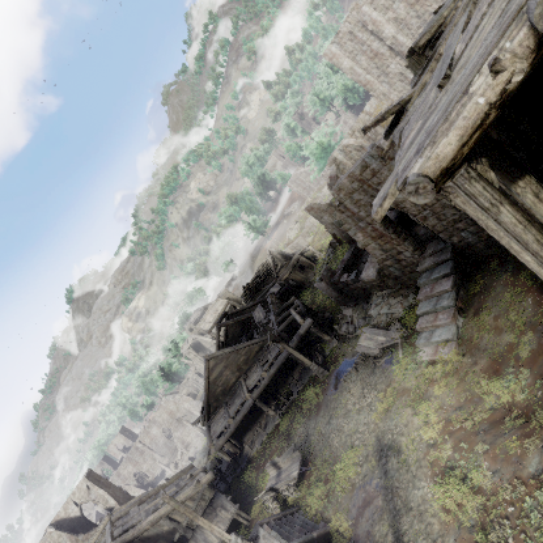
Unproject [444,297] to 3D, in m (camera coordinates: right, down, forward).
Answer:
(8.16, 1.15, 19.66)

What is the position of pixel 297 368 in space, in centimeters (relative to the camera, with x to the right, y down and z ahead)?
(209, 731, 3297)

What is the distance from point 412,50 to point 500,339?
1291cm

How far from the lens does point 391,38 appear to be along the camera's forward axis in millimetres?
32824

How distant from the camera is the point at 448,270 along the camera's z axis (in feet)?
64.5

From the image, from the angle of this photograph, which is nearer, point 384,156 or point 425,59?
point 384,156

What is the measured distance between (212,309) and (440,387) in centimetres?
5518

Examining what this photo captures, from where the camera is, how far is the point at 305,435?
2584 cm

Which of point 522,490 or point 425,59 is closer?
point 425,59

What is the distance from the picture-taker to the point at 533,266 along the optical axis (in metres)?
4.64

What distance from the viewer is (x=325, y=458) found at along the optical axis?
22182 millimetres

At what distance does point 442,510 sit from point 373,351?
10290mm

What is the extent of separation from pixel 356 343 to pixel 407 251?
7.62 meters

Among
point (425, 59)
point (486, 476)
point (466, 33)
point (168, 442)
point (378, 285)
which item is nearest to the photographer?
point (466, 33)

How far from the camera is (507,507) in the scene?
39.4 ft

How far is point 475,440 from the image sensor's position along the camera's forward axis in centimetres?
1447

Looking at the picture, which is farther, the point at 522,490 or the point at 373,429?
the point at 373,429

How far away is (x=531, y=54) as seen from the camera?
348cm

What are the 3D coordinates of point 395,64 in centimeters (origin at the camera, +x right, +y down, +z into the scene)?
(1091, -1813, 3494)

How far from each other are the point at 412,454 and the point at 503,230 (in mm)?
14504

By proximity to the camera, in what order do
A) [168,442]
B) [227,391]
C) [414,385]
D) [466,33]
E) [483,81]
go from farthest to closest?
[168,442], [227,391], [414,385], [466,33], [483,81]

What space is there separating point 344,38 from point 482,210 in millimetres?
37056

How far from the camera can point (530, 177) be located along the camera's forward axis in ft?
20.4
